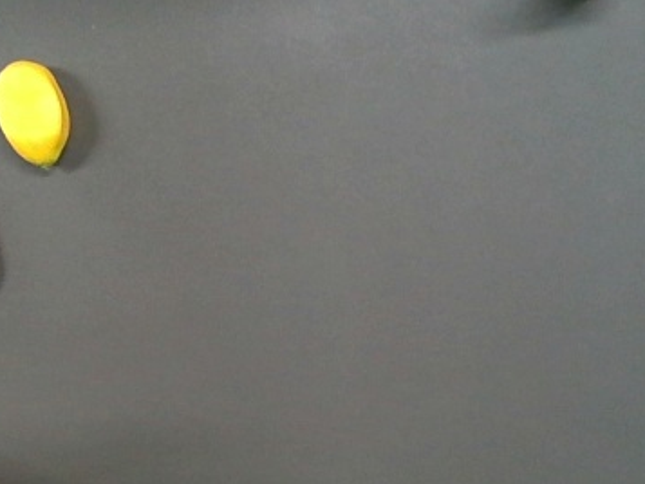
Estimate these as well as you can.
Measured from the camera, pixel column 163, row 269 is 24.3 inches away.
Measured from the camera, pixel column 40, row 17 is 23.2 inches away.
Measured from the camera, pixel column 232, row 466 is 25.2 inches away.
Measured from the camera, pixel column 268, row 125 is 24.3 inches away.
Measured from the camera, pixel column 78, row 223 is 23.9 inches away.
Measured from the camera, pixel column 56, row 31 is 23.3 inches away.
